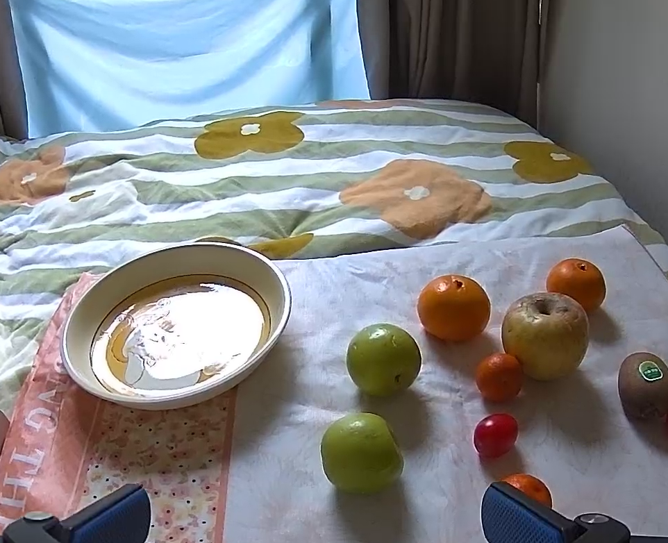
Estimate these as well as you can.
Query: How far back from the lens is the spot at pixel <635, 221>? (in mm) Just the number.
Result: 875
Query: What distance separates the spot at pixel <224, 315> from the camera? (in mm) Just the number.
Result: 446
Query: What's the z-distance of the spot at pixel <434, 107> from the camera? (in mm) Just the number.
Result: 1403
Query: From the camera, how far is the spot at pixel <377, 449>? (in mm) Just the number.
Result: 295
Query: I'd like the distance from the camera to the spot at pixel <38, 326>. (in mm) Just the number.
Result: 739
Query: Quick one: the spot at pixel <444, 321> or the spot at pixel <427, 214>, which is farther out from the camera?
Result: spot at pixel <427, 214>
Query: how far away is the spot at pixel <377, 449> from the spot at pixel <224, 315>
(in mm) Just the number.
Result: 205
Query: dist the spot at pixel <635, 221> to the spot at pixel <444, 321>? (in mm) Just the number.
Result: 694
